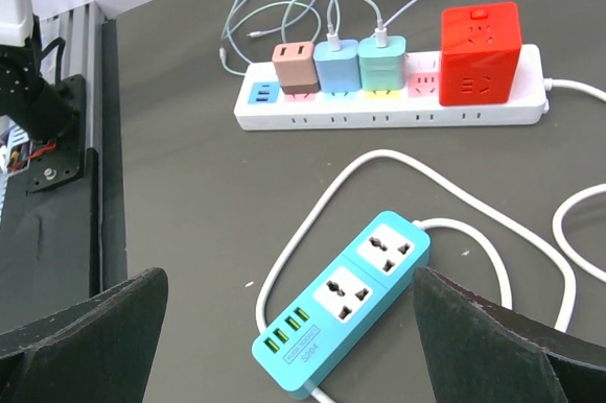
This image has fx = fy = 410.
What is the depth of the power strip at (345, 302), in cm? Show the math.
Physical span ≈ 15.8 cm
Edges: (272, 377), (418, 228)
Span in the image = √((418 - 272)² + (377 - 228)²) = 209 px
Depth = focal length · physical span / span in the image = 410 · 15.8 / 209 = 31.0 cm
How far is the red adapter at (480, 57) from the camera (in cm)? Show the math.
Physical span ≈ 8.1 cm
Edges: (480, 5), (480, 103)
Span in the image = 103 - 5 = 98 px
Depth = focal length · physical span / span in the image = 410 · 8.1 / 98 = 33.9 cm
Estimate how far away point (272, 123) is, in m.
0.443
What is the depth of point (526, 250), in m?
0.325
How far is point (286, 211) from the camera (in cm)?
39.7
